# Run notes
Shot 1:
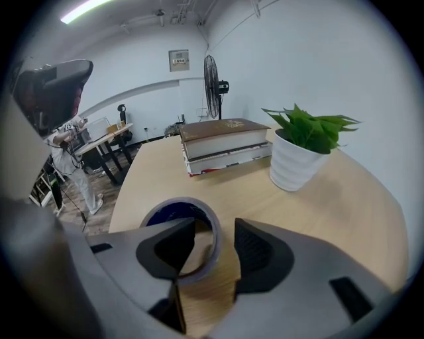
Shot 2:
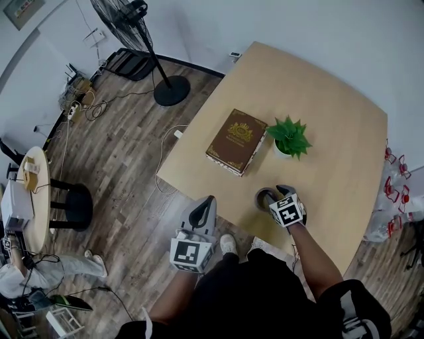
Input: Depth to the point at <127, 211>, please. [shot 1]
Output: 0.163 m
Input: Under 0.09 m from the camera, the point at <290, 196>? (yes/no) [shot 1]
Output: No
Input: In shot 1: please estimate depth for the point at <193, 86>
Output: 1.972 m
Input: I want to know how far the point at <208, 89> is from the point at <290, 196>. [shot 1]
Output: 1.381 m
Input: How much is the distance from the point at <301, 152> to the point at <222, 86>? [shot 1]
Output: 1.248 m
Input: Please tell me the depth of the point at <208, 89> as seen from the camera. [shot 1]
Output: 1.041 m
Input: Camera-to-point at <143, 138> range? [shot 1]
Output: 2.331 m
